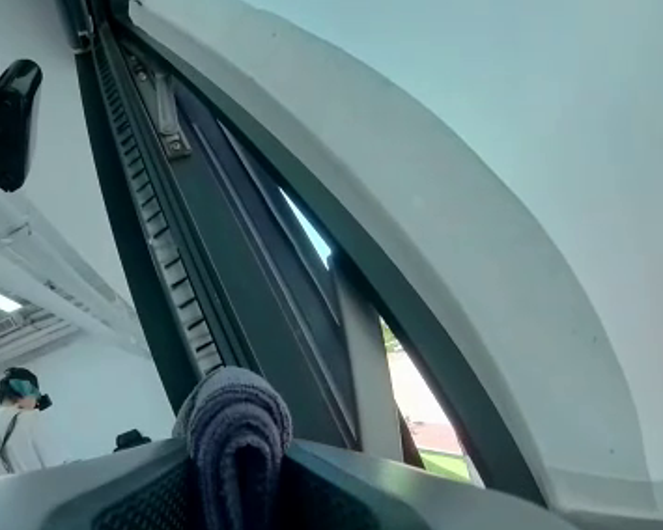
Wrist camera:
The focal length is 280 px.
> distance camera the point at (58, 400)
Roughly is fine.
It's about 234 centimeters away.
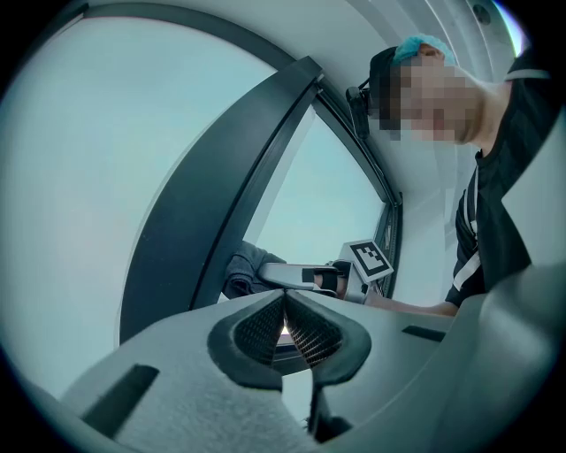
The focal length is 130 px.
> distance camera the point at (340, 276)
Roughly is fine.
It's about 17 centimeters away.
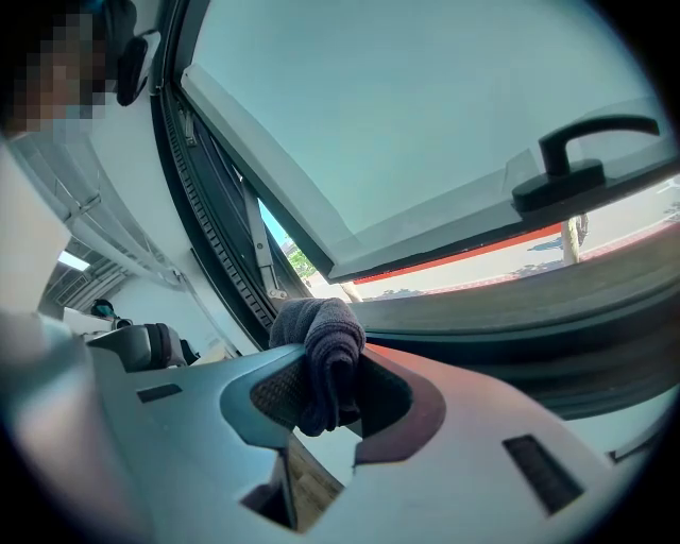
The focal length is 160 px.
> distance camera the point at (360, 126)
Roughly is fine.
It's about 18 centimeters away.
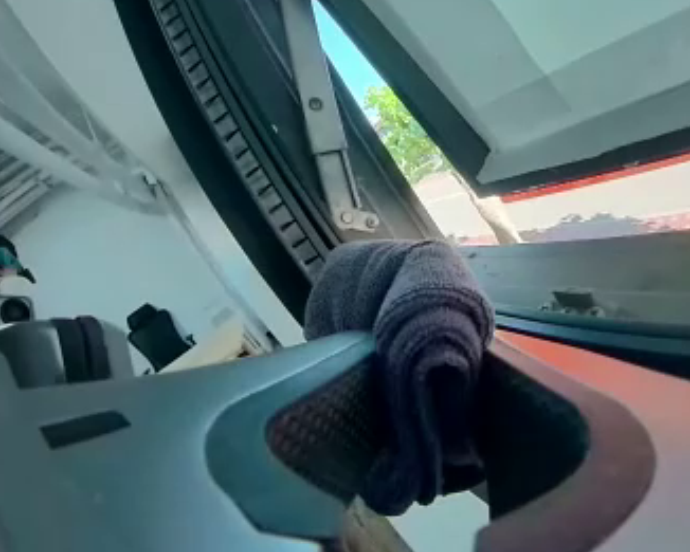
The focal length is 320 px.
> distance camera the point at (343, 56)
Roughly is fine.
It's about 24 centimeters away.
